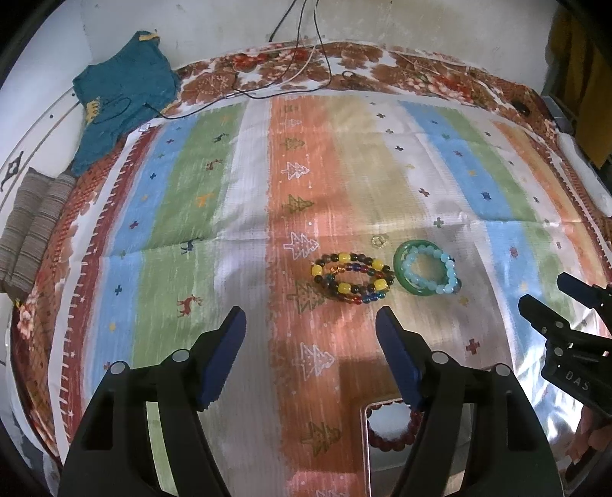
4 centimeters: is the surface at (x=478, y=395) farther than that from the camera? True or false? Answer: true
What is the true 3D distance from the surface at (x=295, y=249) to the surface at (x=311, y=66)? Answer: 61.8 centimeters
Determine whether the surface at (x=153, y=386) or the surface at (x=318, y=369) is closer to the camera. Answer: the surface at (x=153, y=386)
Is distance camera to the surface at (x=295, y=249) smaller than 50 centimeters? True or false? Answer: true
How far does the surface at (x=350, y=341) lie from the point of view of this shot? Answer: 22.7 centimeters
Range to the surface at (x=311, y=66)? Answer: 54.8 centimeters
